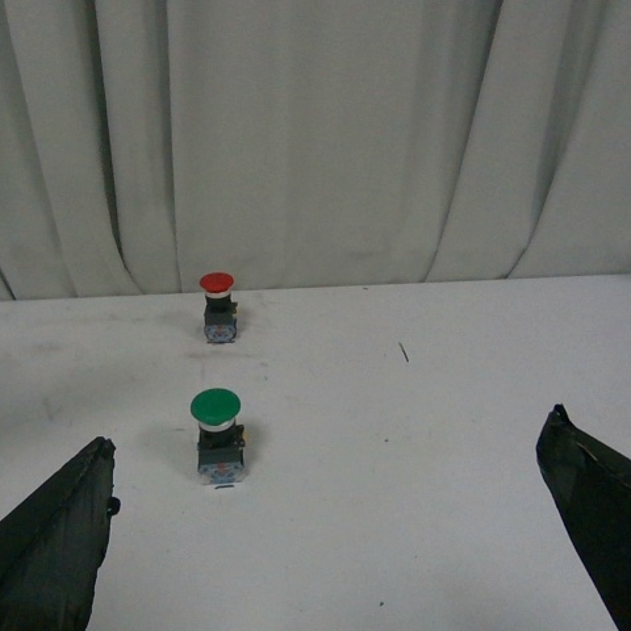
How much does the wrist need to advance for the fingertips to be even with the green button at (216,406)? 0.231 m
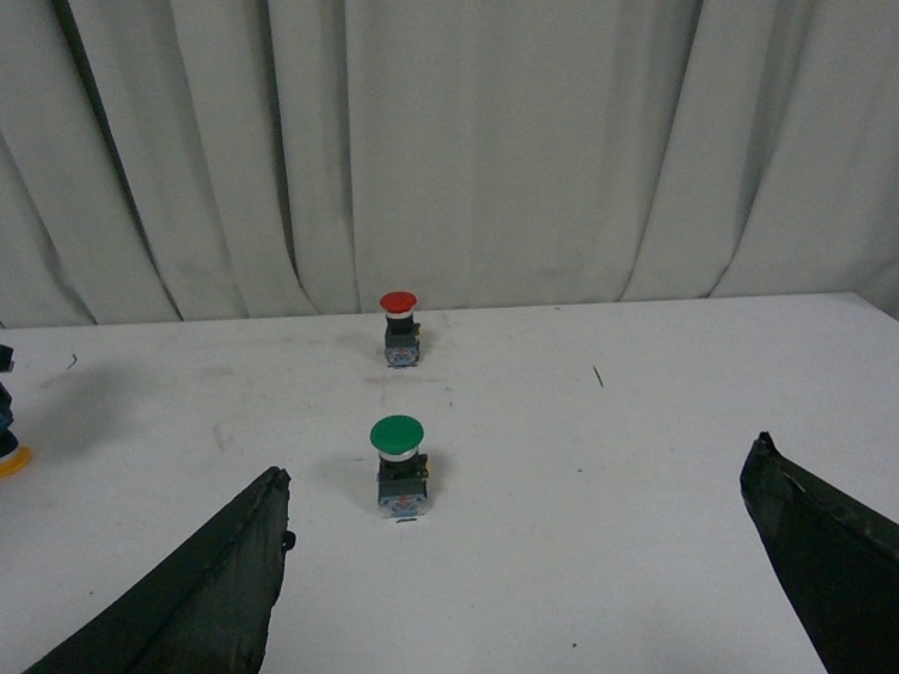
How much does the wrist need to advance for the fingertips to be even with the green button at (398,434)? 0.231 m
